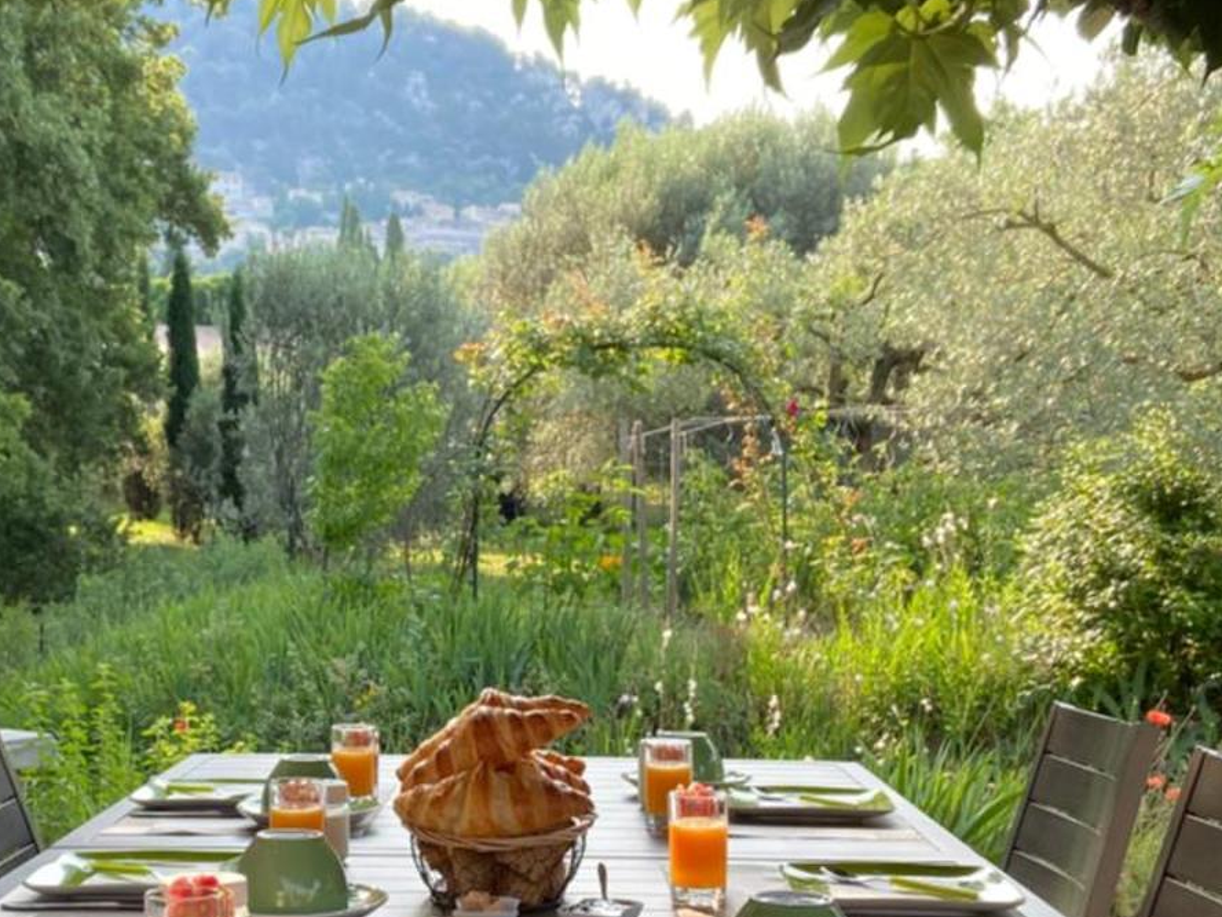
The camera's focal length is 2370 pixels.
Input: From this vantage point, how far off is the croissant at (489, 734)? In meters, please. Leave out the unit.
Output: 1.895
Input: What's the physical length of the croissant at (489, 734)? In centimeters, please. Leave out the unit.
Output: 16.0
